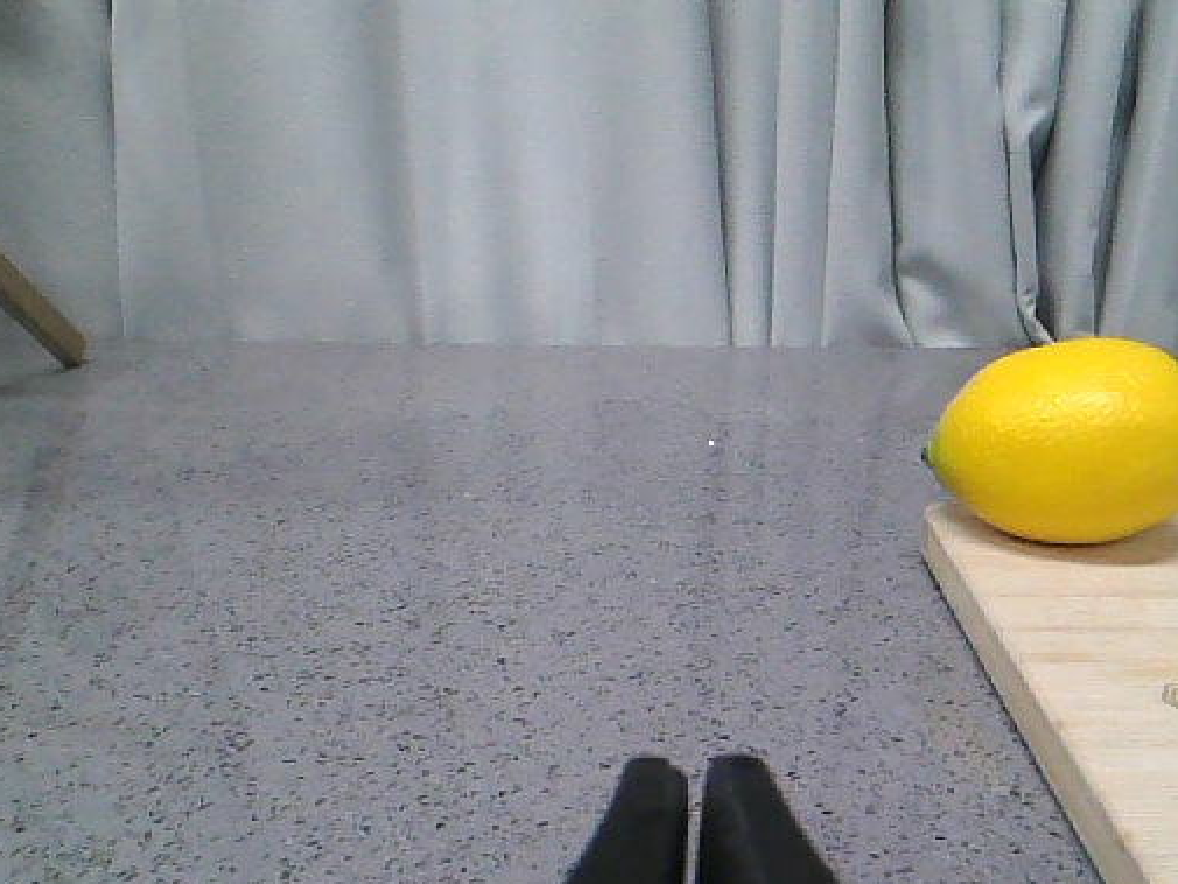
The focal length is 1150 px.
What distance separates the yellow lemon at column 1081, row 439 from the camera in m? 0.347 meters
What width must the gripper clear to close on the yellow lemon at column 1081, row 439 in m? 0.075 meters
